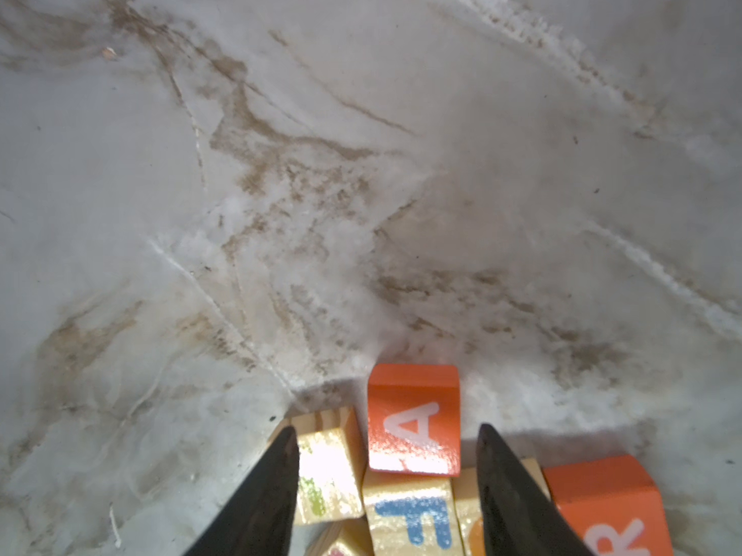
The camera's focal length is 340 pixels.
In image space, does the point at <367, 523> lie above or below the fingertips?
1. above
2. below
2
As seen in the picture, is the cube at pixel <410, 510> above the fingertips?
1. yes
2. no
2
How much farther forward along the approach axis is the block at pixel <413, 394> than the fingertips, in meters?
0.015 meters
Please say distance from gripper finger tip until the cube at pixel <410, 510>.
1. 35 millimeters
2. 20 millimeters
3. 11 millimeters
1
